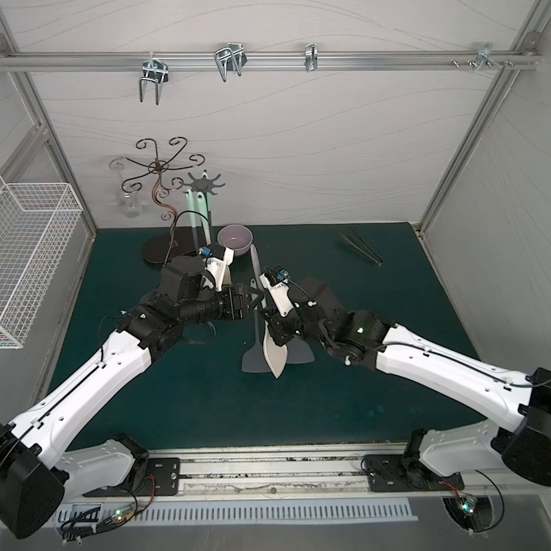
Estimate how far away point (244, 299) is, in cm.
65.5
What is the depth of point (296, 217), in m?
1.190
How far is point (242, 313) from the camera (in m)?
0.650
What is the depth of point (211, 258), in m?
0.658
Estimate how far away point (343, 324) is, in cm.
58.4
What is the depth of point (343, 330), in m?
0.568
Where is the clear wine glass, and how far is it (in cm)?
(126, 201), 100.7 cm
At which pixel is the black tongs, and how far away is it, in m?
(370, 255), 1.159 m
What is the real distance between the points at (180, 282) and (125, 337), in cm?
11.4
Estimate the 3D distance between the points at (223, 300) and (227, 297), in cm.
1.5
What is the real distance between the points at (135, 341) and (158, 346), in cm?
4.0
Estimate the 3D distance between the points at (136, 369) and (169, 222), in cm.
66.0
